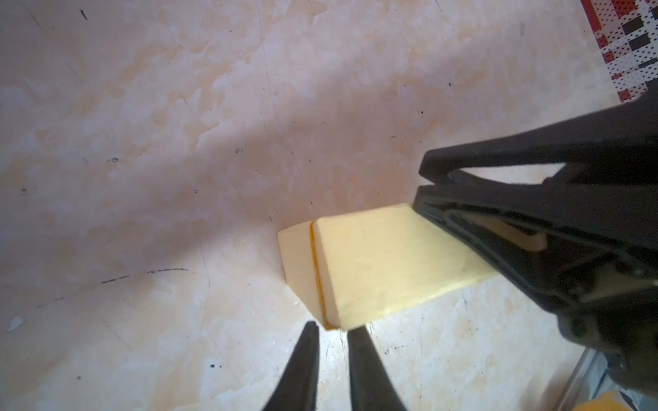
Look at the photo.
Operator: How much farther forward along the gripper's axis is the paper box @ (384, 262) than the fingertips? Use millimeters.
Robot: That'd be 14 mm.
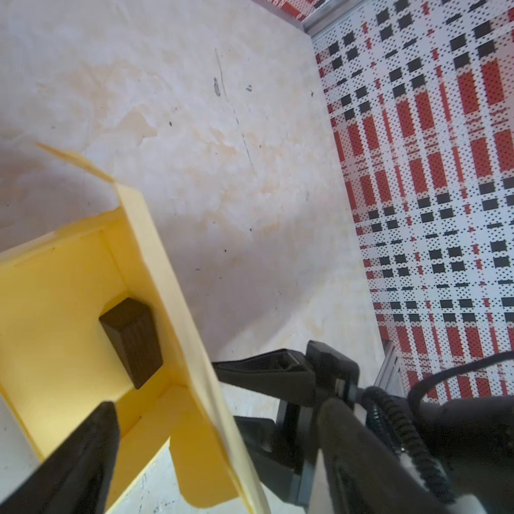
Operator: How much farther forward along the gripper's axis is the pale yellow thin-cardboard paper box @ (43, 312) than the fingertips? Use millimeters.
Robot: That'd be 98 mm.
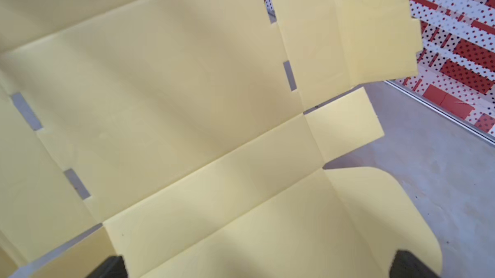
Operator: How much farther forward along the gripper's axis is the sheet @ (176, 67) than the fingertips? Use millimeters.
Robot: That'd be 91 mm.
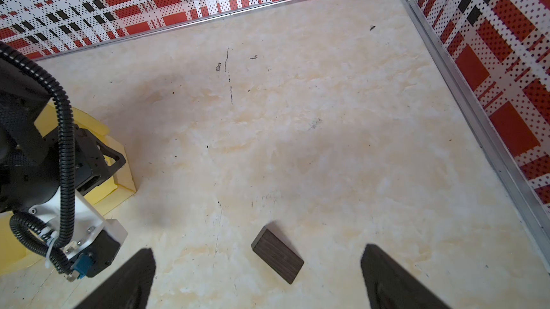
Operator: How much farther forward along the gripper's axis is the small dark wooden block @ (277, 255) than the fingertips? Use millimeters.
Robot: That'd be 111 mm.
